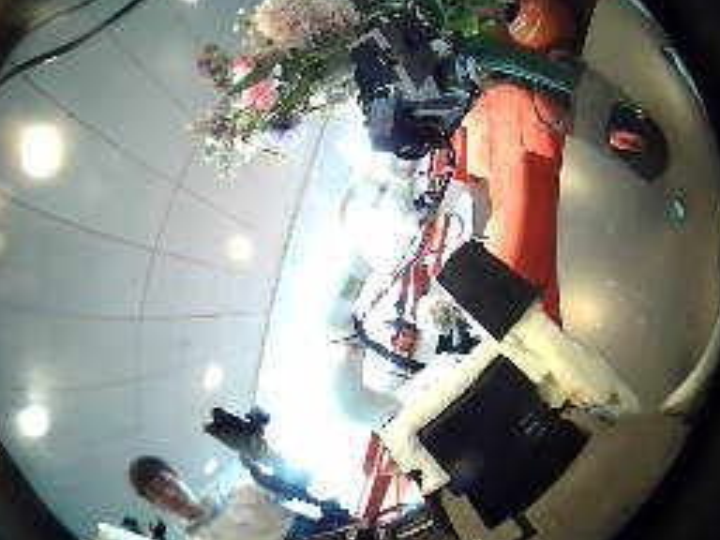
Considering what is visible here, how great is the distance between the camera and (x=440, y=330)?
4.424ft

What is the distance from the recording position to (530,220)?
0.76 metres

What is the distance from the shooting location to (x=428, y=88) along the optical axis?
16.2 centimetres

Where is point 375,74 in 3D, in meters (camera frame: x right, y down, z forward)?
(0.024, -0.233, 0.192)

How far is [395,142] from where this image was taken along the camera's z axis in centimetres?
29.9

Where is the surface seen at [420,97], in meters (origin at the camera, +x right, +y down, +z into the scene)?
(0.067, -0.177, 0.175)

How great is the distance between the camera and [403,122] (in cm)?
27.6

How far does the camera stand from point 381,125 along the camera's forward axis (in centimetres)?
27.6

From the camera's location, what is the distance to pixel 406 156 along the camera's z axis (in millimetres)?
320

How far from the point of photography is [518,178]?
2.562 feet

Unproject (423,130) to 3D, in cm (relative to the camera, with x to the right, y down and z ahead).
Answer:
(10.2, -21.2, 28.2)

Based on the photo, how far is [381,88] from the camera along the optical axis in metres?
0.21
